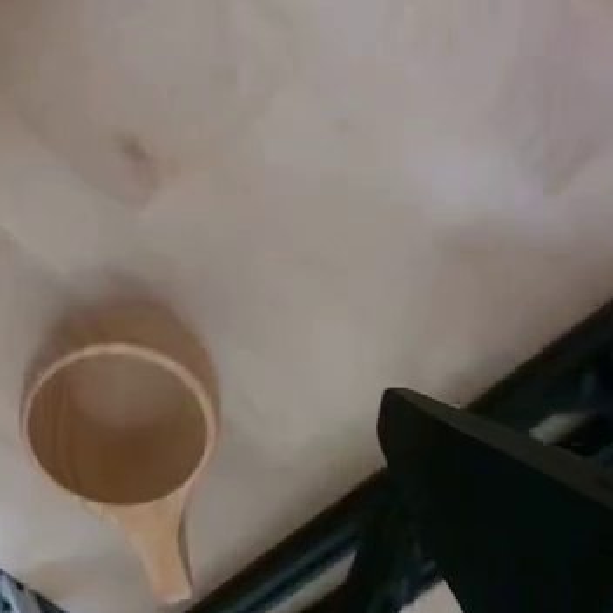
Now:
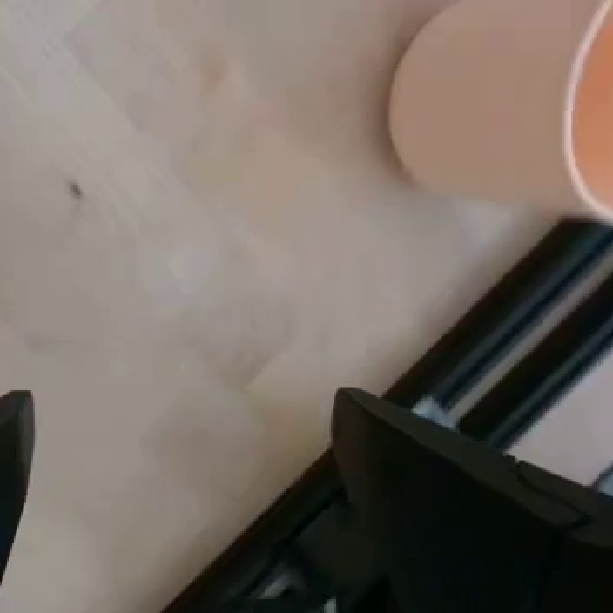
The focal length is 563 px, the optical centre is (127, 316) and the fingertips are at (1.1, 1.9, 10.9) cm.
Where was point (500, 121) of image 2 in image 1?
out of view
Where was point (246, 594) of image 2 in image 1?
[551, 398]
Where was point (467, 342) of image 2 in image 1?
out of view
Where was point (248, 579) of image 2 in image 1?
[548, 386]
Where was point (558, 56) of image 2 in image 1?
out of view
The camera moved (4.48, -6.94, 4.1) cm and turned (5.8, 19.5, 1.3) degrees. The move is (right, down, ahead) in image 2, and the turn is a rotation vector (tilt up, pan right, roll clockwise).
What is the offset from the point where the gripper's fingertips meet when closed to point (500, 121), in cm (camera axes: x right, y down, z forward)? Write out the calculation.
Match in image 1: out of view, so can't triangulate
Depth by eye ≈ 18.5 cm
Right of the camera ≈ 12.4 cm
Down from the camera ≈ -6.5 cm
Offset = (right, down, depth) − fingertips = (12.4, -6.5, 18.5) − (1.1, 1.9, 10.9) = (11.3, -8.4, 7.6) cm
Between the fingers? no
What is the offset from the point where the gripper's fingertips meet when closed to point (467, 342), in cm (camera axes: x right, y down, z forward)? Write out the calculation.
Match in image 1: out of view, so can't triangulate
Depth by eye ≈ 28.9 cm
Right of the camera ≈ 17.6 cm
Down from the camera ≈ 1.4 cm
Offset = (right, down, depth) − fingertips = (17.6, 1.4, 28.9) − (1.1, 1.9, 10.9) = (16.5, -0.5, 18.0) cm
Between the fingers? no
